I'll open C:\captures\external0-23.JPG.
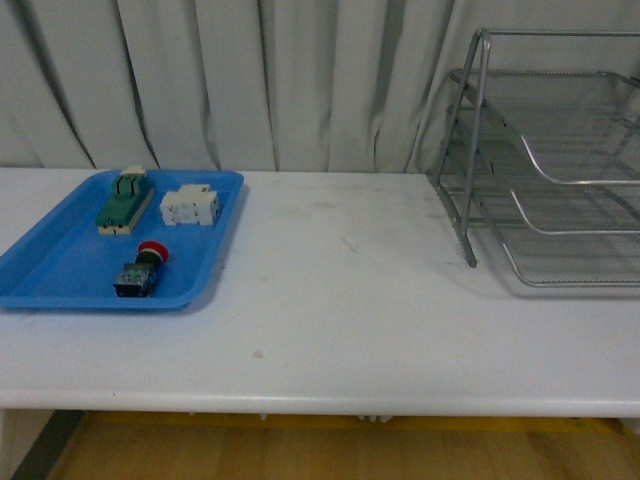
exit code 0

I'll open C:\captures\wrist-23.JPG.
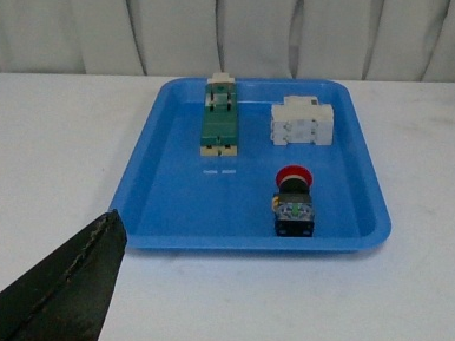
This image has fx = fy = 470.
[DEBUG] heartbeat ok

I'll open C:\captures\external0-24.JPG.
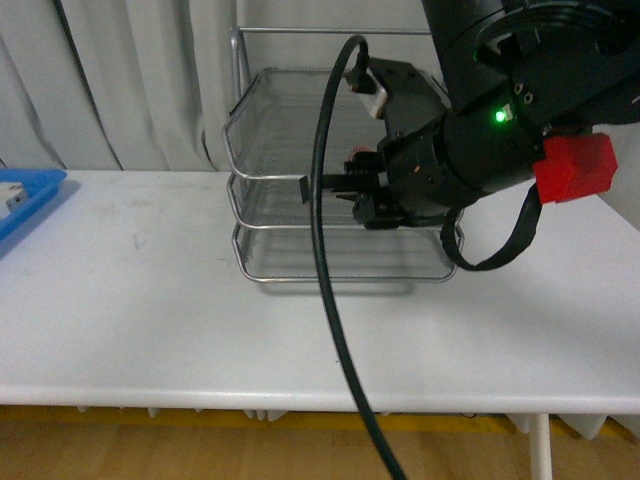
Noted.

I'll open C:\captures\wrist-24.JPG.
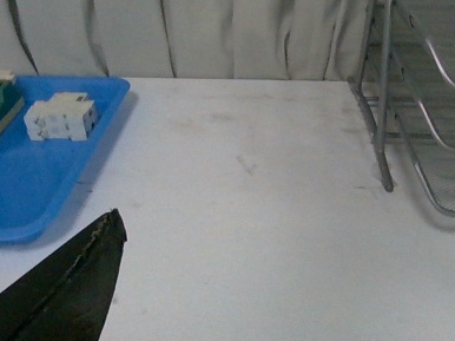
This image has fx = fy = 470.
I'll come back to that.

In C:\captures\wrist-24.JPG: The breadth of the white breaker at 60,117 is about 9 cm.
